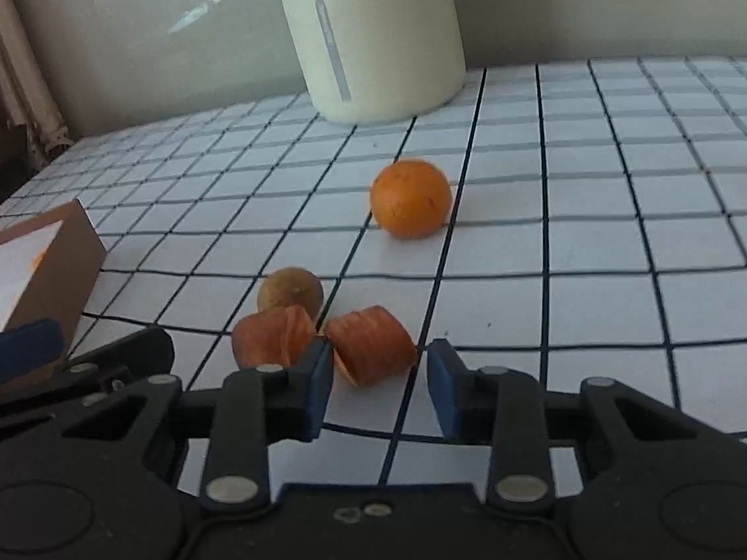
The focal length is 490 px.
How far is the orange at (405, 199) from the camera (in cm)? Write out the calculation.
Actual size ≈ 3.8 cm
Opposite edges: (370, 199), (451, 199)
Size in pixels = 451 − 370 = 81 px
Depth = focal length × actual size / size in pixels = 490 × 3.8 / 81 = 23.0 cm
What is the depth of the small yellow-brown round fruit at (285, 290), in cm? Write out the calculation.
Actual size ≈ 2.6 cm
Opposite edges: (260, 286), (323, 296)
Size in pixels = √((323 − 260)² + (296 − 286)²) = 64 px
Depth = focal length × actual size / size in pixels = 490 × 2.6 / 64 = 19.9 cm
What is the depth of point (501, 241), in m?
0.224
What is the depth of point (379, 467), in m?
0.145
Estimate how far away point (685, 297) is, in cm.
16.7
